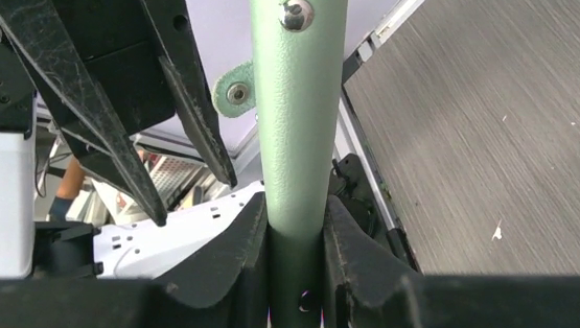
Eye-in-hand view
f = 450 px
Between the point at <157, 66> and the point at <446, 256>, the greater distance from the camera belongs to the point at <446, 256>.
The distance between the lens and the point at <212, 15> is 65.7 cm.
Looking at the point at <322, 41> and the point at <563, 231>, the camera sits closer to the point at <322, 41>.
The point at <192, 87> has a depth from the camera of 21.2 cm.
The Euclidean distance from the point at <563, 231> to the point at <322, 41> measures 40.2 cm.
